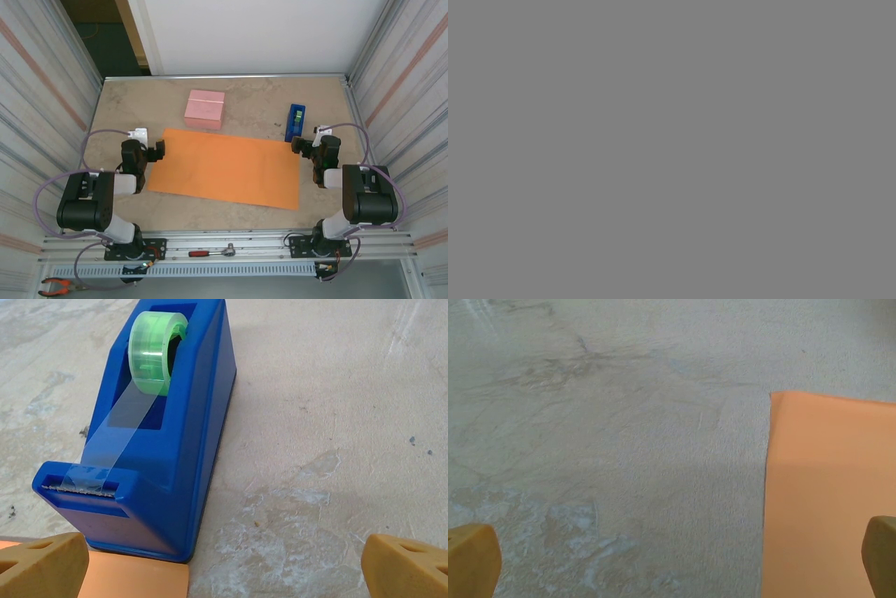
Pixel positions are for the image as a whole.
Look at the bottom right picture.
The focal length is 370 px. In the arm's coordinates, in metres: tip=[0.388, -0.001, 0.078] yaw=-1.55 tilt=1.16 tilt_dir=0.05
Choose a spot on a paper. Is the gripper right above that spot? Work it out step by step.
Paper: at (866, 508)
Where the gripper would land: (685, 594)
Error right in the picture ~ 0.079 m
Error up in the picture ~ 0.033 m
Picture right, in the arm's axes = (cos(yaw), sin(yaw)) = (cos(-1.55), sin(-1.55)) = (0.021, -1.000)
Picture up, in the arm's axes = (-sin(yaw), cos(yaw)) = (1.000, 0.021)
Move = error right * picture right + error up * picture up = 0.079 * (0.021, -1.000) + 0.033 * (1.000, 0.021) = (0.035, -0.078) m
Target = tip + move = (0.388, -0.001) + (0.035, -0.078) = (0.423, -0.079) m
Length of the move = sqrt(0.035**2 + (-0.078)**2) = 0.085 m
Lined up (within 0.02 m)? 0.085 >= 0.02, so no
